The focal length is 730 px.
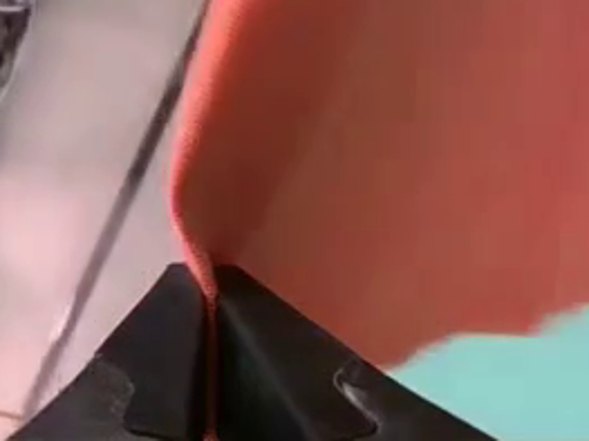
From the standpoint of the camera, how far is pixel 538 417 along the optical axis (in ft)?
0.978

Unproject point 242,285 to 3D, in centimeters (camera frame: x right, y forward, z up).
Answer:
(-0.7, 9.8, -0.9)

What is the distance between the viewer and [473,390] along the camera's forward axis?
315 millimetres

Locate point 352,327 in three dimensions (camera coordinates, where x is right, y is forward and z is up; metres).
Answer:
(0.010, 0.145, -0.020)

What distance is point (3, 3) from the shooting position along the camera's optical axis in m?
2.147

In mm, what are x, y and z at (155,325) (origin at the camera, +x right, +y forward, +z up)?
(-16, 82, -12)

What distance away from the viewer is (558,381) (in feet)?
0.971

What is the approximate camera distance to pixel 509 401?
1.002ft

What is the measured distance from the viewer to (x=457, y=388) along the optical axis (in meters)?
0.319

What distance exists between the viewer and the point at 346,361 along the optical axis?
7.7 cm

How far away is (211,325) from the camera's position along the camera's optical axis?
0.091 meters

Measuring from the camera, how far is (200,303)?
0.092 metres
